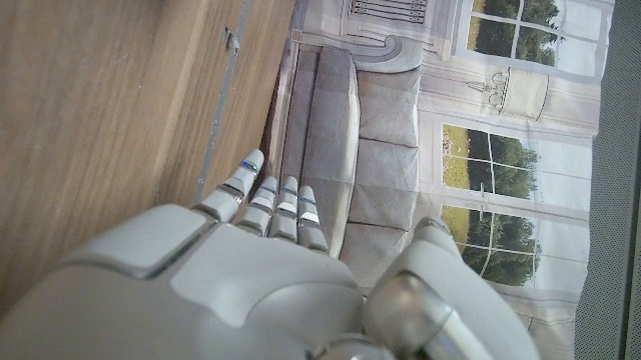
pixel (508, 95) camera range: 57.4 centimeters
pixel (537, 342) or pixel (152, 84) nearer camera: pixel (152, 84)
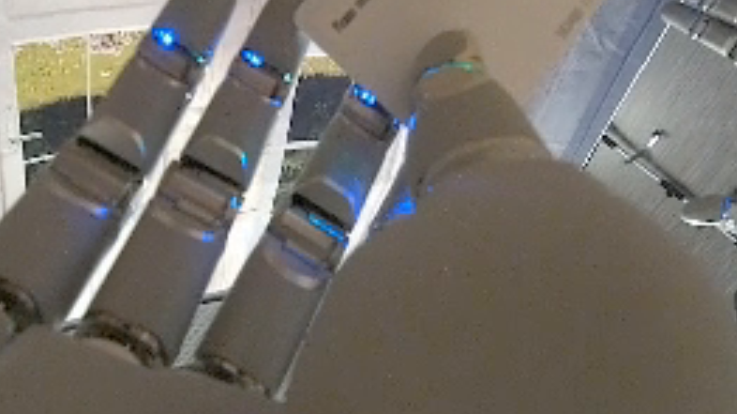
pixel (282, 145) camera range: 84.5 centimeters
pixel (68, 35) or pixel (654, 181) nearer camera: pixel (68, 35)
